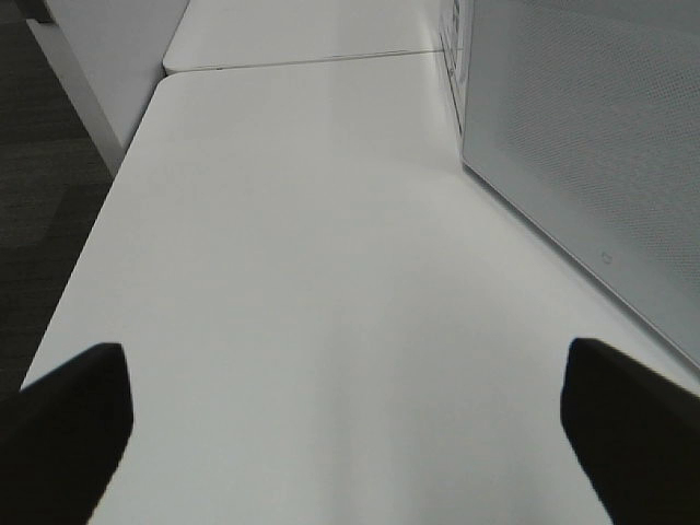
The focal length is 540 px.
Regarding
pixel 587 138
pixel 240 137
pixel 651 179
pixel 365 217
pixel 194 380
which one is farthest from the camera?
pixel 240 137

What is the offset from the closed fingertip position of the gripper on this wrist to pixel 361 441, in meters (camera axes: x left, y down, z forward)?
(-0.009, 0.103, 0.238)

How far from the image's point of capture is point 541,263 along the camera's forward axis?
0.446m

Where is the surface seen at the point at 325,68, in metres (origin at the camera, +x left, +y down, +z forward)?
(0.028, -0.215, 0.684)

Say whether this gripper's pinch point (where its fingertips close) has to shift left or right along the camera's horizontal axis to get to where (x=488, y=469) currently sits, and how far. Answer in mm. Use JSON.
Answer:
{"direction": "right", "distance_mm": 88}

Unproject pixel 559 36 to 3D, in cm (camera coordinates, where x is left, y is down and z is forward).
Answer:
(-13.6, -13.0, 35.1)

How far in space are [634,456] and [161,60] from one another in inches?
29.58

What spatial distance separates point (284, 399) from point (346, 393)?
4.4 cm

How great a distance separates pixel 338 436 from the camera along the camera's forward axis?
1.190 ft

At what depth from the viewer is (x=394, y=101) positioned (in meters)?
0.621

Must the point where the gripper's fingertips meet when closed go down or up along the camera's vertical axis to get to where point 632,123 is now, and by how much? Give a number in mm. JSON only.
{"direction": "up", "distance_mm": 101}

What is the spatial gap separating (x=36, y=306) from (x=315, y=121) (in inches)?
45.39

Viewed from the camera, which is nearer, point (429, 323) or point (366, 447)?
point (366, 447)

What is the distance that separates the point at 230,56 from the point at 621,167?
0.543 metres

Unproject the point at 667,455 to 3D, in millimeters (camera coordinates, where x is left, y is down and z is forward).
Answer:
(-51, 35, 87)

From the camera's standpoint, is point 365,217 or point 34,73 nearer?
point 365,217

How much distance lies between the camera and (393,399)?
377 mm

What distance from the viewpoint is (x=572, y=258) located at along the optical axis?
44.6cm

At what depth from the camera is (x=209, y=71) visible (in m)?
0.706

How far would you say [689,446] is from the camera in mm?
82

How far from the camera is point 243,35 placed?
76.2cm

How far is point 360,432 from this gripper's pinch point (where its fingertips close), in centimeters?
26.2

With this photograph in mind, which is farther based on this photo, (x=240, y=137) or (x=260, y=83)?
(x=260, y=83)

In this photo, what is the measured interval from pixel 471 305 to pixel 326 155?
0.233 metres

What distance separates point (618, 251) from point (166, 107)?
0.522 metres

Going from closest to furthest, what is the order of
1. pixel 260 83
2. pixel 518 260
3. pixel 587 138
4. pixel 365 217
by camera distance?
pixel 587 138 < pixel 518 260 < pixel 365 217 < pixel 260 83

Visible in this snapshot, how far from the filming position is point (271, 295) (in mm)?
449
